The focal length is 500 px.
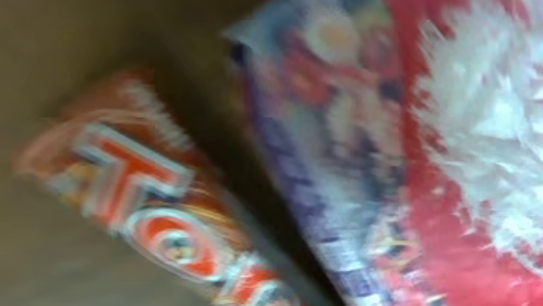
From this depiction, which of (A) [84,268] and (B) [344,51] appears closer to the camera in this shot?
(B) [344,51]

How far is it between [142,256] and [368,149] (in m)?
0.10

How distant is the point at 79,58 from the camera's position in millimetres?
179

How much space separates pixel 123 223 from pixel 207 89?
0.196 ft

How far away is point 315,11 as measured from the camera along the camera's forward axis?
136 millimetres

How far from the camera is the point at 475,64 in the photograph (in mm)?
134

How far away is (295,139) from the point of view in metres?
0.14

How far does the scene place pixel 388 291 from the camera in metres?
0.14

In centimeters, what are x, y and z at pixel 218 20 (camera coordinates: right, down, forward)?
(-2.0, -4.8, 18.4)

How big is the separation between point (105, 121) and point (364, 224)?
0.278ft

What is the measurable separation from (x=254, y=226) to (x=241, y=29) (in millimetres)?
59

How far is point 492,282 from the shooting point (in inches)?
5.41

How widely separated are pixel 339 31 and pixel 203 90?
66mm

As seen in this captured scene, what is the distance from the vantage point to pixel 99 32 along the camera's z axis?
0.18 m

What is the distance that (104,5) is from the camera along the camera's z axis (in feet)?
0.59

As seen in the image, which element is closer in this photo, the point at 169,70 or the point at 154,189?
the point at 154,189

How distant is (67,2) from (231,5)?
0.194 feet

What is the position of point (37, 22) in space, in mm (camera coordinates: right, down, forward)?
(-84, -47, 177)

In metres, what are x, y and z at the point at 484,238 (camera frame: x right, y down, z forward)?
(0.058, 0.024, 0.136)

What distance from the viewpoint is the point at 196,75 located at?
7.22 inches
